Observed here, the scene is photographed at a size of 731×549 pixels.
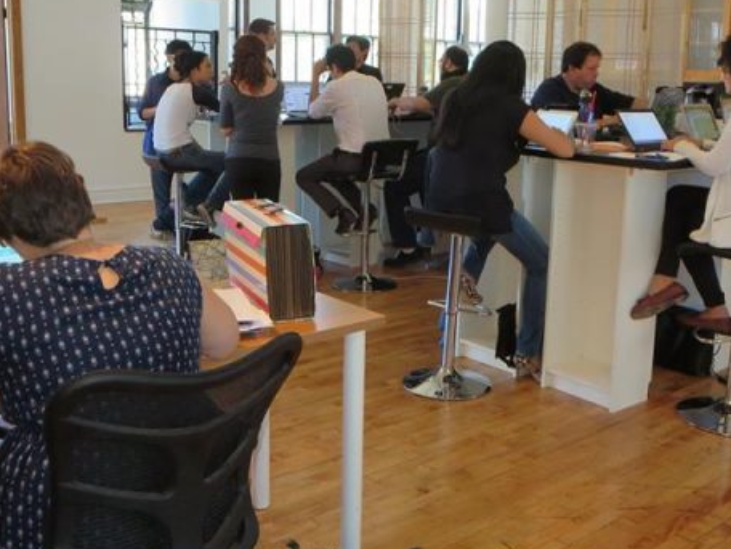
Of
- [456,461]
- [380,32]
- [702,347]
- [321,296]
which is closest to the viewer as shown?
[321,296]

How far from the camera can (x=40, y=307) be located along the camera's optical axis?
1435 millimetres

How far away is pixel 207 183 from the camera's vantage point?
612 cm

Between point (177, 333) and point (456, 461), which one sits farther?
point (456, 461)

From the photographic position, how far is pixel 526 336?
403cm

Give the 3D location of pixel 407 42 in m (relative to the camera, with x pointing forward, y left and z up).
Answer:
(7.18, -0.35, 1.89)

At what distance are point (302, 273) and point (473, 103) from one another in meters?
1.50

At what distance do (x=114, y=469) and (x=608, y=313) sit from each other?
2715mm

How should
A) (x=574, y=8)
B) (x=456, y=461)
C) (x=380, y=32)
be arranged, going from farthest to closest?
(x=380, y=32)
(x=574, y=8)
(x=456, y=461)

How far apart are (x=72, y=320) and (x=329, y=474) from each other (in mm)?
1864

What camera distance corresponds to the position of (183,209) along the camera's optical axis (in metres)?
6.33

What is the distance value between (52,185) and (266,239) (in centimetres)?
77

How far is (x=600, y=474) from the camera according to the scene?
3.16 m

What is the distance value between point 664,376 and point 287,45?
308 inches

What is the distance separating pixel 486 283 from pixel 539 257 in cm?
62

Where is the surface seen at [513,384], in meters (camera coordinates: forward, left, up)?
(4.00, -0.66, -0.49)

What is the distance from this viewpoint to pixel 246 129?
17.2ft

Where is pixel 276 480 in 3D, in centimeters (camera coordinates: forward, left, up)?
(312, 30, -70)

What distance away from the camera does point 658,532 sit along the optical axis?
279 cm

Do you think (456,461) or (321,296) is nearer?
(321,296)

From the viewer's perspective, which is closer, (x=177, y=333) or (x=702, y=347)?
(x=177, y=333)

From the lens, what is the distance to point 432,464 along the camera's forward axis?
3.24 meters

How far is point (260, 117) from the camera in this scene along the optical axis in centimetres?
521
